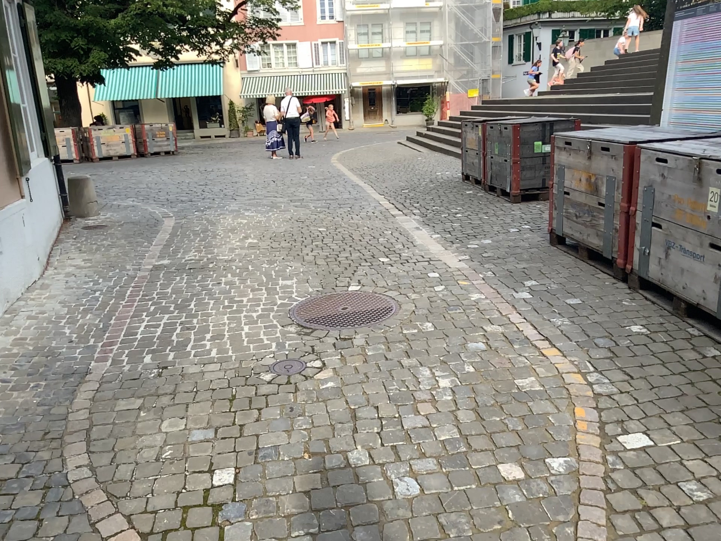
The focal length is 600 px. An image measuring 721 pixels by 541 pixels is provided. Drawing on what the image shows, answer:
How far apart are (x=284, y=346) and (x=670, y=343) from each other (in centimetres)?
208

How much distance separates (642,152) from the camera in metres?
3.78

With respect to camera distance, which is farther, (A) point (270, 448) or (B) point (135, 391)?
(B) point (135, 391)

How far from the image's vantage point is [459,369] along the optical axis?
3023 mm

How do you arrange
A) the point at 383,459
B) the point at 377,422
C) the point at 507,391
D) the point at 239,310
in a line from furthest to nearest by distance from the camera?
1. the point at 239,310
2. the point at 507,391
3. the point at 377,422
4. the point at 383,459

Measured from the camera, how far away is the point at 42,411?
277cm

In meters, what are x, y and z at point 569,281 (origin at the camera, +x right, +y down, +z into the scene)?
(1.51, 0.08, 4.21)

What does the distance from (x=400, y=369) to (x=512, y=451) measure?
0.83m

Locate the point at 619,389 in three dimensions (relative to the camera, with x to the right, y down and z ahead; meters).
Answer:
(1.22, 0.54, 2.75)

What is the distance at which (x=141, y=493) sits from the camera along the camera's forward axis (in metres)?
2.20

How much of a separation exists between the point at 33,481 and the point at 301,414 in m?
1.07

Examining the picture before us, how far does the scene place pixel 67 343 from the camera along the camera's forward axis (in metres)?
3.51

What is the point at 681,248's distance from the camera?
3420 mm

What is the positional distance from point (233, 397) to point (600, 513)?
1.65 m

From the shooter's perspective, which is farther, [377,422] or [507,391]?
[507,391]

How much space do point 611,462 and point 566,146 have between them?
3.09 meters

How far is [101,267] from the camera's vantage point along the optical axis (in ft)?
16.2

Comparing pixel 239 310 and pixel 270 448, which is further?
pixel 239 310

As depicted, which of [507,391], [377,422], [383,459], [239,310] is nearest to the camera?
[383,459]

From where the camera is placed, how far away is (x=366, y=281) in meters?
4.41

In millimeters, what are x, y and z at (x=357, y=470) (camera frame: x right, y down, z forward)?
(13, 761, 2283)

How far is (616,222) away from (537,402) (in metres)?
2.01

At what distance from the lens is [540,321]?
3551 mm
